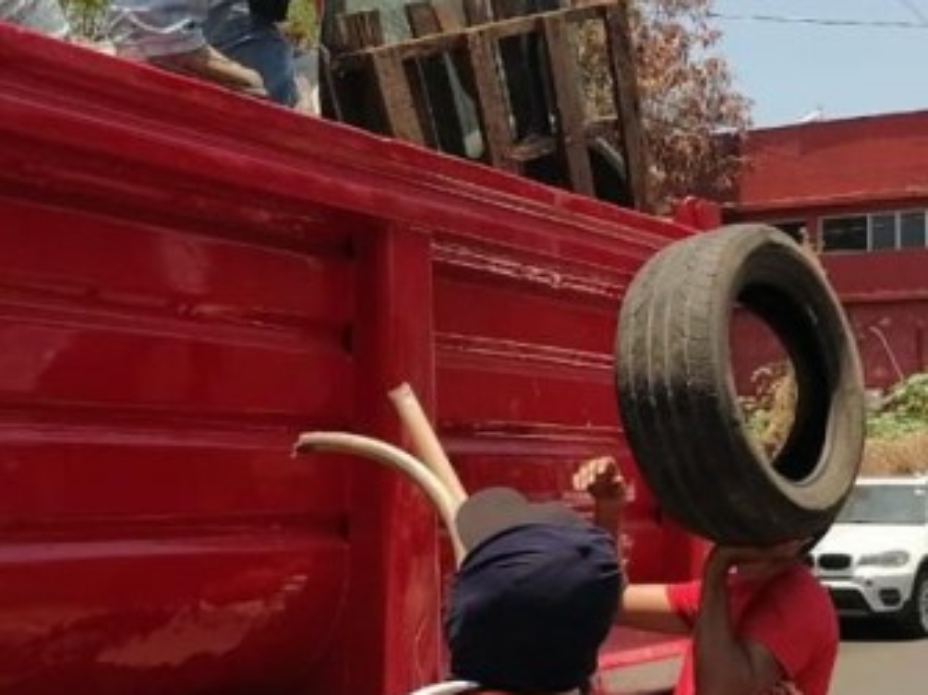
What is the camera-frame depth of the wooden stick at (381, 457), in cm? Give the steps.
Edge pixels: (297, 438), (464, 550)
Real span across the line of sight ≈ 32.5 cm
Span in pixels = √((464 − 297)² + (550 − 438)²) = 201 px
Focal length ≈ 1640 px
Depth = focal length × real span ÷ span in pixels = 1640 × 32.5 ÷ 201 = 265.2 cm
